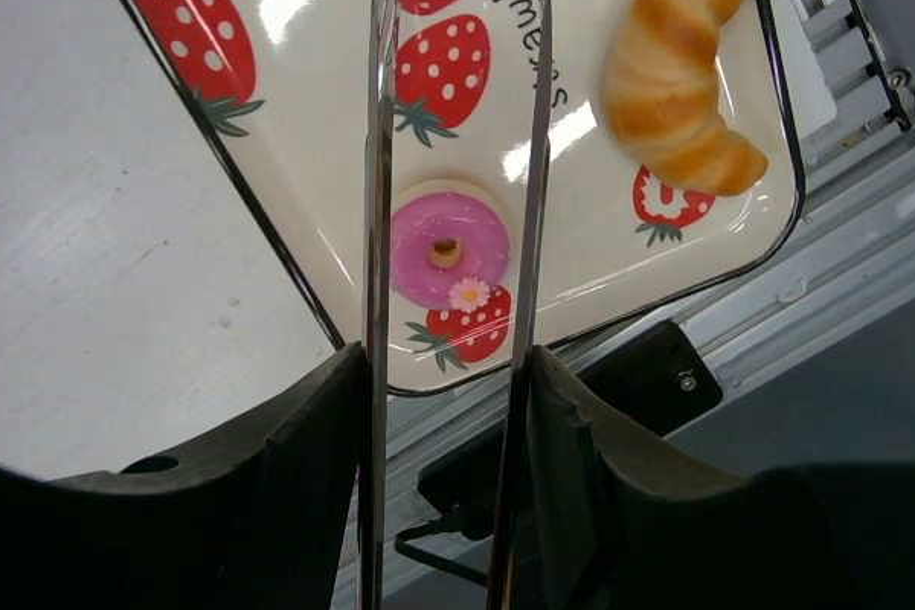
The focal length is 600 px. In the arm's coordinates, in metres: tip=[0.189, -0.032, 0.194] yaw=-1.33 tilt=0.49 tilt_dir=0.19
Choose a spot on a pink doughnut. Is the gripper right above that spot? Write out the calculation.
Pink doughnut: at (446, 215)
Going straight down, the gripper lands at: (451, 207)
Offset right in the image ≈ -0.003 m
Offset up in the image ≈ -0.003 m
Image right, in the arm's axes = (cos(yaw), sin(yaw)) = (cos(-1.33), sin(-1.33)) = (0.238, -0.971)
Image up, in the arm's axes = (-sin(yaw), cos(yaw)) = (0.971, 0.238)
Move = offset right · image right + offset up · image up = -0.003 · (0.238, -0.971) + (-0.003) · (0.971, 0.238) = (-0.004, 0.002) m
Target = tip + move = (0.189, -0.032) + (-0.004, 0.002) = (0.185, -0.030) m
Length of the move = √((-0.004)² + 0.002²) = 0.004 m
Lined up (within 0.02 m)? 0.004 < 0.02, so yes
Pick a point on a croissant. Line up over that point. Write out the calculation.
Croissant: at (665, 121)
Going straight down, the gripper lands at: (451, 207)
Offset right in the image ≈ 0.095 m
Offset up in the image ≈ 0.043 m
Image right, in the arm's axes = (cos(yaw), sin(yaw)) = (cos(-1.33), sin(-1.33)) = (0.238, -0.971)
Image up, in the arm's axes = (-sin(yaw), cos(yaw)) = (0.971, 0.238)
Move = offset right · image right + offset up · image up = 0.095 · (0.238, -0.971) + 0.043 · (0.971, 0.238) = (0.064, -0.082) m
Target = tip + move = (0.189, -0.032) + (0.064, -0.082) = (0.253, -0.114) m
Length of the move = √(0.064² + (-0.082)²) = 0.104 m
Lined up to begin with (within 0.02 m)? 0.104 ≥ 0.02, so no
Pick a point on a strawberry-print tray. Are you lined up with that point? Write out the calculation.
Strawberry-print tray: at (249, 6)
Going straight down, the gripper lands at: (451, 207)
Offset right in the image ≈ -0.094 m
Offset up in the image ≈ 0.089 m
Image right, in the arm's axes = (cos(yaw), sin(yaw)) = (cos(-1.33), sin(-1.33)) = (0.238, -0.971)
Image up, in the arm's axes = (-sin(yaw), cos(yaw)) = (0.971, 0.238)
Move = offset right · image right + offset up · image up = -0.094 · (0.238, -0.971) + 0.089 · (0.971, 0.238) = (0.064, 0.112) m
Target = tip + move = (0.189, -0.032) + (0.064, 0.112) = (0.253, 0.080) m
Length of the move = √(0.064² + 0.112²) = 0.129 m
Lined up (within 0.02 m)? 0.129 ≥ 0.02, so no
